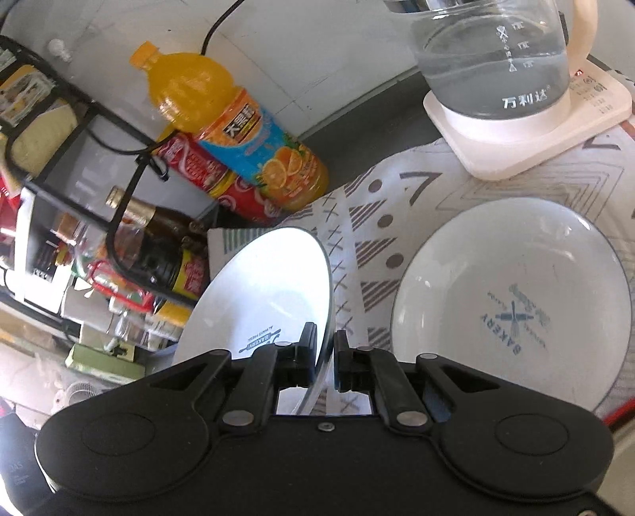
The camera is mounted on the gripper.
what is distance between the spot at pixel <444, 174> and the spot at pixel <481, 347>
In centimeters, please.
16.4 centimeters

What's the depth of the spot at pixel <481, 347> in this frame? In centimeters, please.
18.7 centimeters

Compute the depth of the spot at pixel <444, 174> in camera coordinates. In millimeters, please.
262 millimeters

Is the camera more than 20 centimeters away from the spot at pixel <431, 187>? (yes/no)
yes

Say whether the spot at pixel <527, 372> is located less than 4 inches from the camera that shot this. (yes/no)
no

